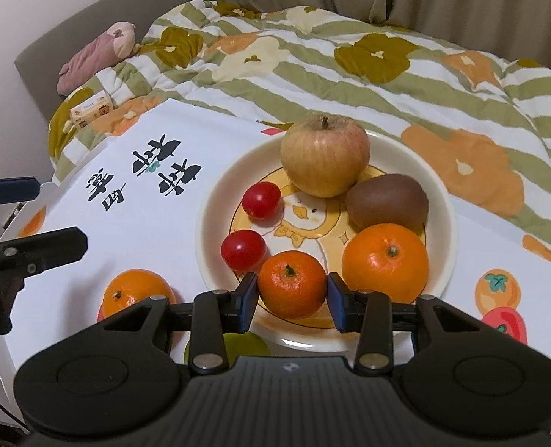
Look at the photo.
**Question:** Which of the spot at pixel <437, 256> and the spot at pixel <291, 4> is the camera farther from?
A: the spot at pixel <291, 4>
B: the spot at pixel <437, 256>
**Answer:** A

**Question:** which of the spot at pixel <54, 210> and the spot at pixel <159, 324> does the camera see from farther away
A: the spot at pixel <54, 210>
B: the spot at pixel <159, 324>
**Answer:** A

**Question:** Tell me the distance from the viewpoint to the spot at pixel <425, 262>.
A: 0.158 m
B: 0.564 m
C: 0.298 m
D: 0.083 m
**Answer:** A

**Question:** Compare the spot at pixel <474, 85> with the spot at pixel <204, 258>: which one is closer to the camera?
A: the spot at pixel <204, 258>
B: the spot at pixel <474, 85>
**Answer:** A

